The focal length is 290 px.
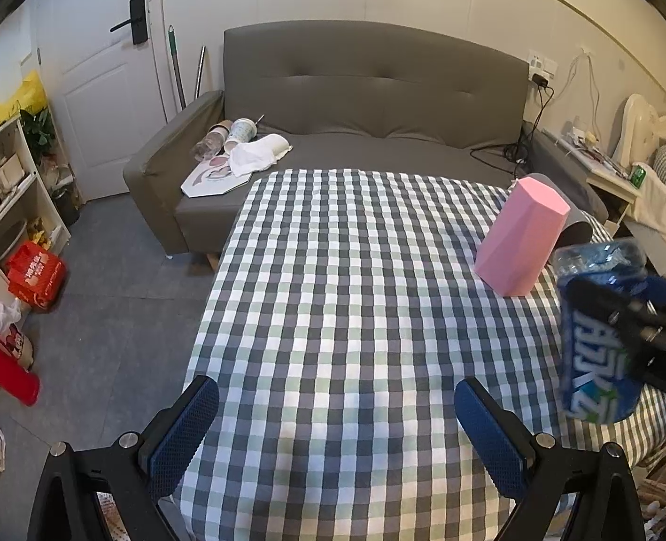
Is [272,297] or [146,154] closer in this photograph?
[272,297]

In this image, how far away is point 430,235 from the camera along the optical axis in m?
0.28

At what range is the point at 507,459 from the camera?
0.06 meters

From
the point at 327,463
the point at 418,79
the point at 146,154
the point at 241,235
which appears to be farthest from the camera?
the point at 418,79

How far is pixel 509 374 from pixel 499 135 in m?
1.09

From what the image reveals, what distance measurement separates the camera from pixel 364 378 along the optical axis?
0.18 meters

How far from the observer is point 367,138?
944 millimetres

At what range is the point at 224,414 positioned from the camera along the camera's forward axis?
0.15 m

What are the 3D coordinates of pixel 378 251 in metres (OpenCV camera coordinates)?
(0.041, -0.017, 0.258)

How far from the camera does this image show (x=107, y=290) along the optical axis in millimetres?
865

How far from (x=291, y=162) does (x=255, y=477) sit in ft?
2.62

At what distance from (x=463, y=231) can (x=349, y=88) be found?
841mm

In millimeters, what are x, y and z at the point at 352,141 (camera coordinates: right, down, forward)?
(65, -443, 918)

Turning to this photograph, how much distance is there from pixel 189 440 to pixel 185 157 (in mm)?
874

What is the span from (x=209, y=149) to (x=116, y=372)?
0.76 metres

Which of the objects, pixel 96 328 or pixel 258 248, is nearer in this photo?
pixel 258 248

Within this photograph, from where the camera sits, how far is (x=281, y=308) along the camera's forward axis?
0.21 meters

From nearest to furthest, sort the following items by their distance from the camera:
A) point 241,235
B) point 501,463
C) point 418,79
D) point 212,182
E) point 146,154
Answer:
point 501,463 → point 241,235 → point 146,154 → point 212,182 → point 418,79

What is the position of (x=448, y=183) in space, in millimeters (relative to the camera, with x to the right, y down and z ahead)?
(150, -116, 347)

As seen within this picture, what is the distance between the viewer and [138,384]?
2.120 feet

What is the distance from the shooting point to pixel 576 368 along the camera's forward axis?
0.12 metres

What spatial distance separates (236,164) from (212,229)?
206mm

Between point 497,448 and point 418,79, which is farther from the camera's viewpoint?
point 418,79
